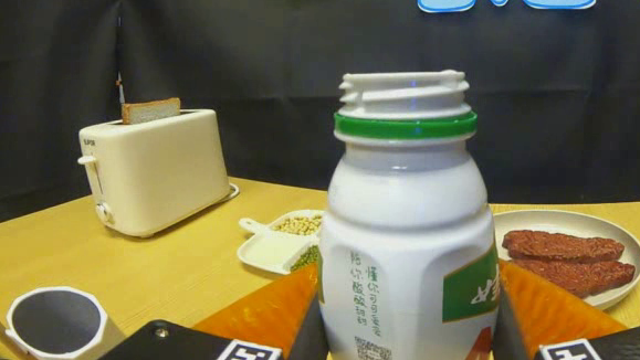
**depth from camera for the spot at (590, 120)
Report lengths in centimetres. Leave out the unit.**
49.8

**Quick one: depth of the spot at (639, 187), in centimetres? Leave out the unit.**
49.1

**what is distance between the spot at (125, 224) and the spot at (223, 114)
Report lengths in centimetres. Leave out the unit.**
44.4

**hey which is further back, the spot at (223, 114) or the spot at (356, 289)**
spot at (223, 114)

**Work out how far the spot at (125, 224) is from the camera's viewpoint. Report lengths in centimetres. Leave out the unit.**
42.9

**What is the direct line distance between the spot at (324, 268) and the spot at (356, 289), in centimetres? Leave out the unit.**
1.4

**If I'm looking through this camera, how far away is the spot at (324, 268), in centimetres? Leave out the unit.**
10.6

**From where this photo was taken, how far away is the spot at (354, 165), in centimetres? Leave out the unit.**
9.3

